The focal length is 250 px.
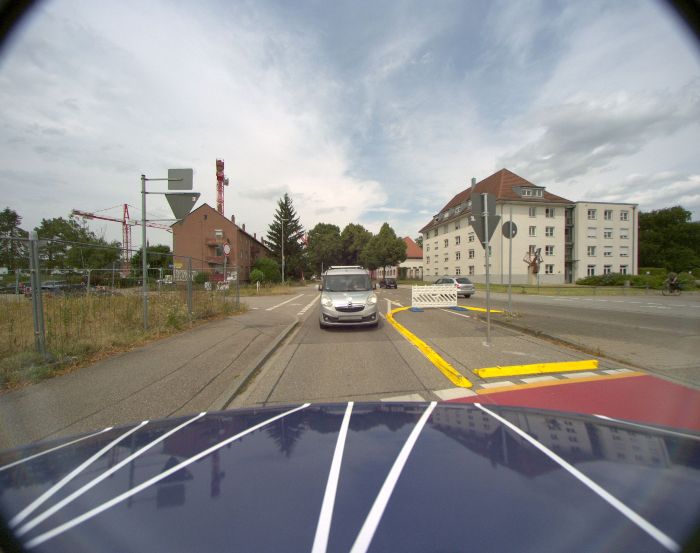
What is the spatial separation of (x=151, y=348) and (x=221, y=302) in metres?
4.30

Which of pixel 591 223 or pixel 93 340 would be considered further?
pixel 591 223

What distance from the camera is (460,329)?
7.47m

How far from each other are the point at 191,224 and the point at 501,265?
46.0 meters

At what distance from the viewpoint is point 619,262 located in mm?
37031

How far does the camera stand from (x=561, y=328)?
6.61 meters

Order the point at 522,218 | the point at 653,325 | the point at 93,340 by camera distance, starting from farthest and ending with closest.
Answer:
1. the point at 522,218
2. the point at 653,325
3. the point at 93,340

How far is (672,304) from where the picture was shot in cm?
1326

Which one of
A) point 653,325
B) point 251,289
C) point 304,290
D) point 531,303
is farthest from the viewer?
point 304,290

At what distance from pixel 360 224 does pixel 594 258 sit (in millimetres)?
51910

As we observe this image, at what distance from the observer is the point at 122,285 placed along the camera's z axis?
3531 centimetres

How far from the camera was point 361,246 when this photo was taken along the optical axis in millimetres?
63091

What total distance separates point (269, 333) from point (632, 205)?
183 feet

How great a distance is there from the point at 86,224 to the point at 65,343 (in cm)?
6198

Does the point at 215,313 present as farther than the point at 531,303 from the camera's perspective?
No

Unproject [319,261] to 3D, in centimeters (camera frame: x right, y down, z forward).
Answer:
(-851, -467, 6619)

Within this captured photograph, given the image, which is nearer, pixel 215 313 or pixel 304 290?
pixel 215 313

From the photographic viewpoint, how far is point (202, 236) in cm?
3829

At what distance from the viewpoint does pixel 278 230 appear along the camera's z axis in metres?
48.3

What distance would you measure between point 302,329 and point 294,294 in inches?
609

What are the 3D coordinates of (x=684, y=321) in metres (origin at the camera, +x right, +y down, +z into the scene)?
(11.61, 1.49, 8.57)

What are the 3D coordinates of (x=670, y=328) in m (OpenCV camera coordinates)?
(9.72, 1.49, 7.48)

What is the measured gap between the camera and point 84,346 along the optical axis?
445 centimetres
